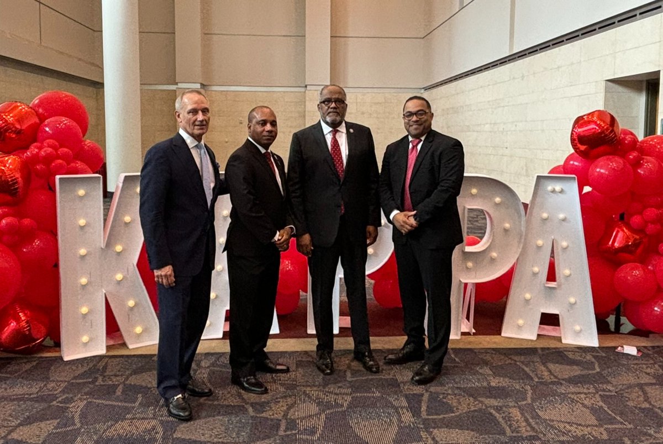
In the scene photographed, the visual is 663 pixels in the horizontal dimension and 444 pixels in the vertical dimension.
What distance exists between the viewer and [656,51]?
6.21m

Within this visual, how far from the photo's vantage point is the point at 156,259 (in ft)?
8.43

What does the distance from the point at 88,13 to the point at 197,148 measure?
14703 mm

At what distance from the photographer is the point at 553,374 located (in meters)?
3.21

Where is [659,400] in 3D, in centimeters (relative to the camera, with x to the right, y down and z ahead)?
(172, 93, 286)

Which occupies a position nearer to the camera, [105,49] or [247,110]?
[105,49]

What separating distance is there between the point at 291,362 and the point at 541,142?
7057 mm

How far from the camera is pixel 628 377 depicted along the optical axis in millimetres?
3154

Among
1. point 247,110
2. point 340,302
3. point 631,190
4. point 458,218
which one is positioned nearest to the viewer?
point 458,218

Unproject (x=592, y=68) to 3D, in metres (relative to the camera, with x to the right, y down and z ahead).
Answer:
(3.60, -2.13, 7.55)

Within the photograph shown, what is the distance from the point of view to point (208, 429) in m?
2.56

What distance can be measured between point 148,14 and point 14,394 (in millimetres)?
14731

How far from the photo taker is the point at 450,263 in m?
3.20

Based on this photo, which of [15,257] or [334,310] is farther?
[334,310]

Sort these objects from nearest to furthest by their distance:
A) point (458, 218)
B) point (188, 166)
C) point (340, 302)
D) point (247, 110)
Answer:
1. point (188, 166)
2. point (458, 218)
3. point (340, 302)
4. point (247, 110)

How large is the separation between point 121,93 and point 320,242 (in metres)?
8.53

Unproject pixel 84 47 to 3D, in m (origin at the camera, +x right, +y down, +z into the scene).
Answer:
(-6.70, -4.72, 14.80)

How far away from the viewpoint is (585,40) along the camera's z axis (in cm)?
766

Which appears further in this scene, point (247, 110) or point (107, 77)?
point (247, 110)

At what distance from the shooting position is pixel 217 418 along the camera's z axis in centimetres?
267

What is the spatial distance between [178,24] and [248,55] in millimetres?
2072

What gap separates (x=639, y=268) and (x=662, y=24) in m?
3.79

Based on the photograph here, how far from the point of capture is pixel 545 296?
3.84 meters
